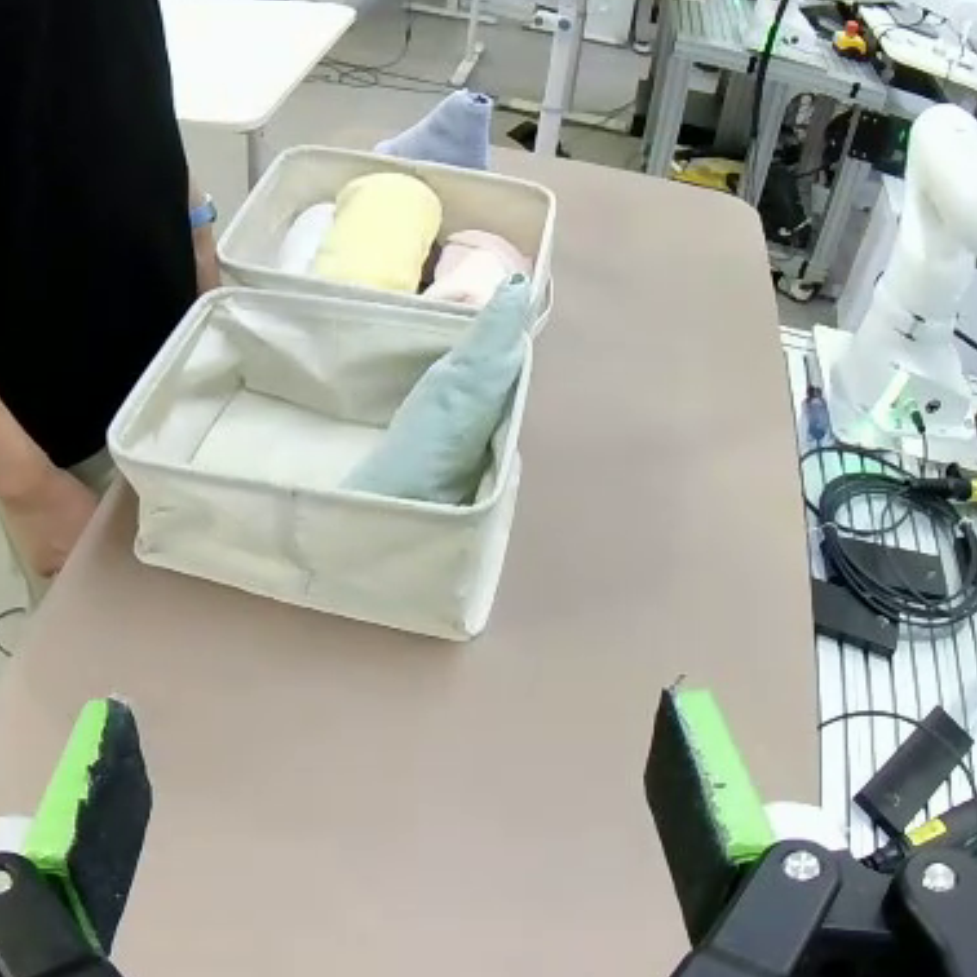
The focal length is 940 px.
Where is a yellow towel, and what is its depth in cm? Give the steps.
Location: (386, 223)
Opposite edges: (336, 216), (431, 250)
Apparent size = sqrt((431 - 336)**2 + (250 - 216)**2) = 101 px
Real size ~ 9.4 cm
Distance = focal length * real size / apparent size = 940 * 9.4 / 101 = 87.5 cm
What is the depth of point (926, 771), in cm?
74.2
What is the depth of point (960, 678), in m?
0.836
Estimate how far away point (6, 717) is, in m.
0.614
